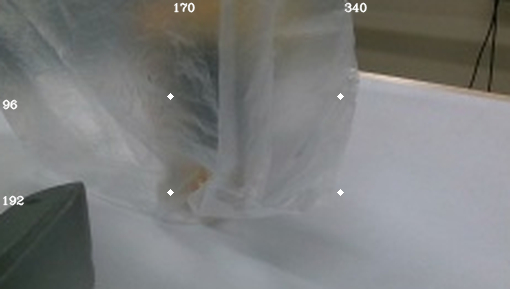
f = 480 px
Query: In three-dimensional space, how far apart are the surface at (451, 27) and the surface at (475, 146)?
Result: Estimated: 1289 mm.
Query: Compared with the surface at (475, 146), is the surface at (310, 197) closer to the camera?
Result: Yes
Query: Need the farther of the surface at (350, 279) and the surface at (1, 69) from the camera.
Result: The surface at (1, 69) is further.
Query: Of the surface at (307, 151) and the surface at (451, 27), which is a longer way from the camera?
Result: The surface at (451, 27) is the more distant one.
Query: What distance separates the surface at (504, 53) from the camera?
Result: I'd say 1473 mm.
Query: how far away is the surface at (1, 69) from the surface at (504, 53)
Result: ~1487 mm
